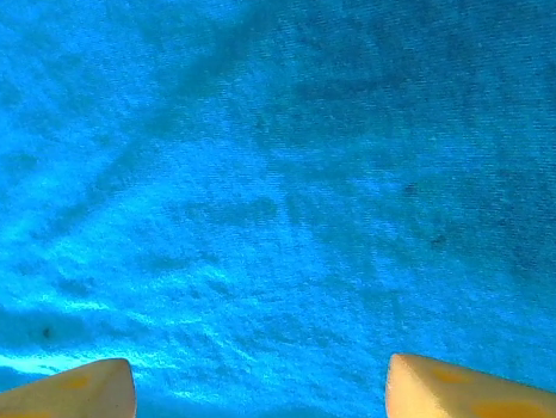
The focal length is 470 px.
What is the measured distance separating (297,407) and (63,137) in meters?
0.12

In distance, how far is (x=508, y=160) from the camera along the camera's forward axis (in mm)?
100

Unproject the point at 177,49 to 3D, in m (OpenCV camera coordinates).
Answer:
(-0.028, -0.044, 0.126)

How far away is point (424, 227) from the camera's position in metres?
0.11

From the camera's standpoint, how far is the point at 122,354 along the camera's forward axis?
196 mm

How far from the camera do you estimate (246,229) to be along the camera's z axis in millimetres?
140

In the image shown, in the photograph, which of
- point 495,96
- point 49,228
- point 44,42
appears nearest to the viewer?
point 495,96

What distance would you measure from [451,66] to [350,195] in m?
0.04

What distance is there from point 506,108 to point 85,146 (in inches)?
5.09

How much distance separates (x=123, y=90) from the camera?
140mm

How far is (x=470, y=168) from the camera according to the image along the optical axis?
104 mm

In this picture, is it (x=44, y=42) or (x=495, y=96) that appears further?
(x=44, y=42)

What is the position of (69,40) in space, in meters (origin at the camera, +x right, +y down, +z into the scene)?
(-0.066, -0.054, 0.143)

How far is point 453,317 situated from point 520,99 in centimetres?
5.5

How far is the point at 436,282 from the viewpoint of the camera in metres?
0.12

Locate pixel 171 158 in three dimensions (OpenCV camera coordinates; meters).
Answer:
(-0.033, -0.016, 0.142)

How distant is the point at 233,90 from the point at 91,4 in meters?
0.05

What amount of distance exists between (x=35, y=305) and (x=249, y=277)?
0.13 meters

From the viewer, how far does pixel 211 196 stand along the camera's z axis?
5.55 inches

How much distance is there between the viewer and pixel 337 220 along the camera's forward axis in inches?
4.89

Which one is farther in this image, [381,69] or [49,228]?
[49,228]

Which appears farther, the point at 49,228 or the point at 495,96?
the point at 49,228

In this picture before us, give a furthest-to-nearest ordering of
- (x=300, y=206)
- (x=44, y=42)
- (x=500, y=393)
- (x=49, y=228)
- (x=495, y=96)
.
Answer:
(x=49, y=228) → (x=44, y=42) → (x=300, y=206) → (x=495, y=96) → (x=500, y=393)
